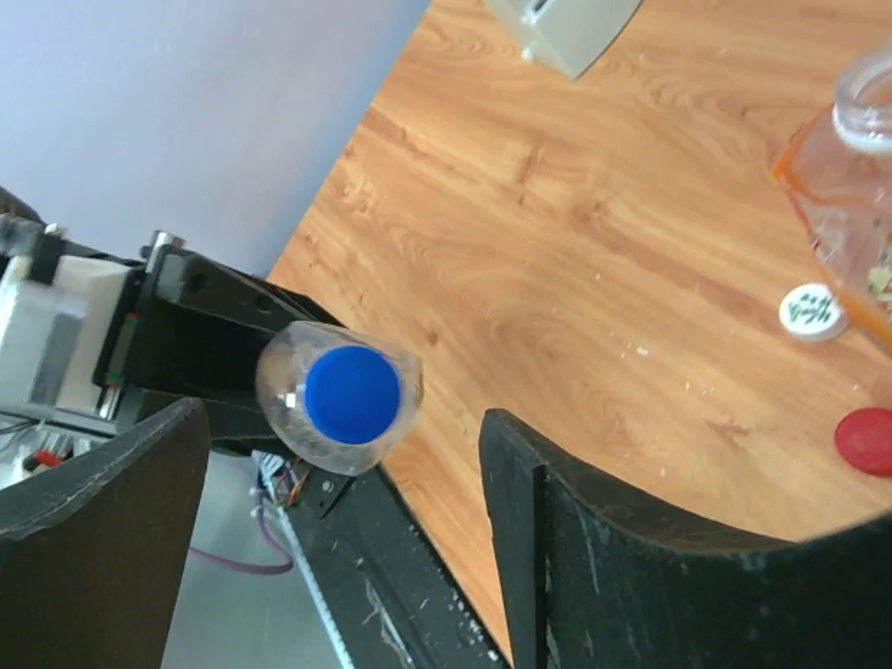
If the camera were focused on the blue cap at x=353, y=389, would switching to the red cap at x=878, y=442 mean focusing nearer?

No

A time-of-flight sensor at the camera times light round trips. Which gives the longer round trip: the red cap at x=878, y=442 or the blue cap at x=353, y=389?

The red cap

In top-left-origin pixel coordinates, would checking whether the y of the white cap at x=810, y=312 is below the y of the red cap at x=878, y=442 numerically return true?

Yes

In a horizontally flipped copy of this photo, which side of the blue cap at x=353, y=389 would the red cap at x=878, y=442 be on: left or right?

Left

If the robot's rightward approach in the camera view was meant to end in line with the red cap at x=878, y=442, which error did it make, overshot or stopped short?

Stopped short

When the white cap at x=810, y=312 is spotted after the blue cap at x=353, y=389 during a straight side-to-side glance across the photo, toward which side, right or left, is the glance moving?

Right

